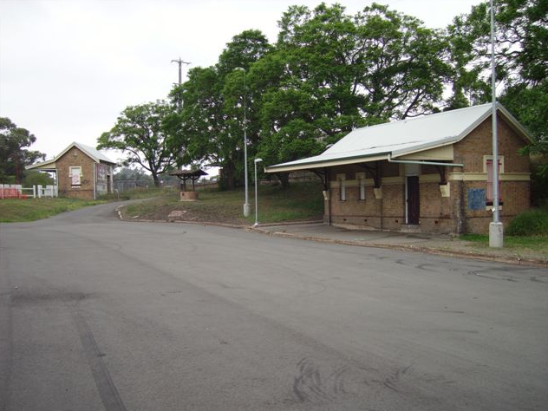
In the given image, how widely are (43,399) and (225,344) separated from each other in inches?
82.9

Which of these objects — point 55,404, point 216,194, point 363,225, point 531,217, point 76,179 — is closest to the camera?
point 55,404

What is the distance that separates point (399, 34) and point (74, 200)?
3545 centimetres

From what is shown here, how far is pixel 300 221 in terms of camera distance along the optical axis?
28.6 meters

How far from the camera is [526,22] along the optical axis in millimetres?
19176

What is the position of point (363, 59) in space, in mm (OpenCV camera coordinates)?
(5828, -9494, 29792)

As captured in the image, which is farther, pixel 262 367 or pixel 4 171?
pixel 4 171

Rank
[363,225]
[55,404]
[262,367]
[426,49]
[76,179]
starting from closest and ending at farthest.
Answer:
[55,404] → [262,367] → [363,225] → [426,49] → [76,179]

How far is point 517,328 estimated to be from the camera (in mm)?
6276

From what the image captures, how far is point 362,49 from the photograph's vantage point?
2999 cm

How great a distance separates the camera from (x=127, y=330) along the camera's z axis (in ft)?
20.6

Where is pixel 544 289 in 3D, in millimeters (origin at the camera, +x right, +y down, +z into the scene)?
(5302, 1642, 9011)

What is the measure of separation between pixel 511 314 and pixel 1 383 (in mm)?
6804

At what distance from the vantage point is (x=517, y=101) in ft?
70.4

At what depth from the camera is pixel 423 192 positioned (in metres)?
20.4

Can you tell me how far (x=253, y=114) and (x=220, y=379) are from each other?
32614 millimetres

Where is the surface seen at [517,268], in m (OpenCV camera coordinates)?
(6.27, 1.62, 11.82)

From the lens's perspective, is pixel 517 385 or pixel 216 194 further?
pixel 216 194

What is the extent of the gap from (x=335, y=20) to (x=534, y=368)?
29865 millimetres

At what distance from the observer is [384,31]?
28872 mm

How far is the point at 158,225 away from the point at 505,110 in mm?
20416

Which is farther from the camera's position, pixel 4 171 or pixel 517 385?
pixel 4 171

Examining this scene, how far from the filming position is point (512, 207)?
69.7ft
